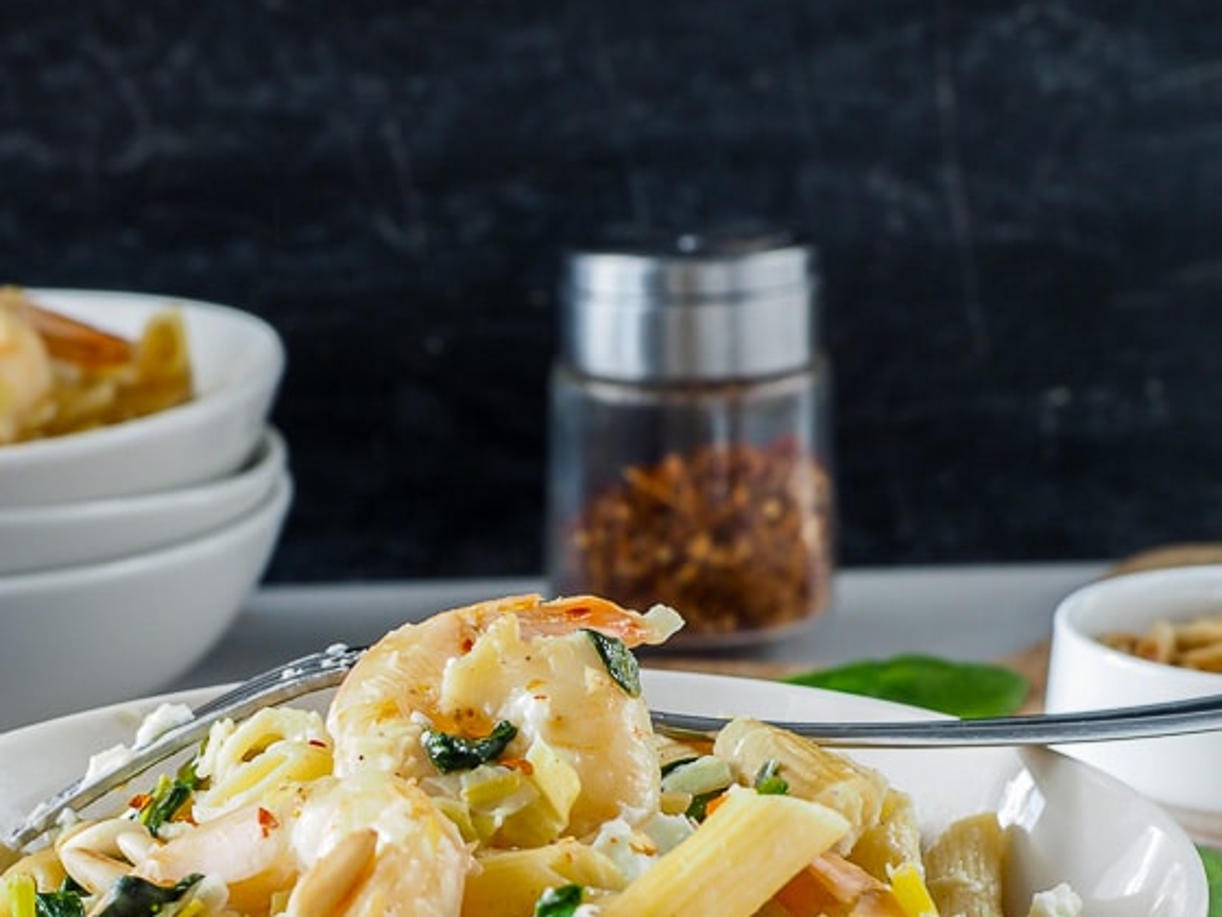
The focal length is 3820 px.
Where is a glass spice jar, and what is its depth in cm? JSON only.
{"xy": [692, 437], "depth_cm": 83.7}
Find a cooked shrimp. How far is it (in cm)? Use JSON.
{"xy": [520, 691], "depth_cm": 50.6}
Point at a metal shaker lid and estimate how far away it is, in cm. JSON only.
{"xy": [690, 308], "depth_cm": 82.9}
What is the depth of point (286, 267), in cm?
93.9
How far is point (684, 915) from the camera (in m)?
0.467
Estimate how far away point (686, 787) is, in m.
0.528
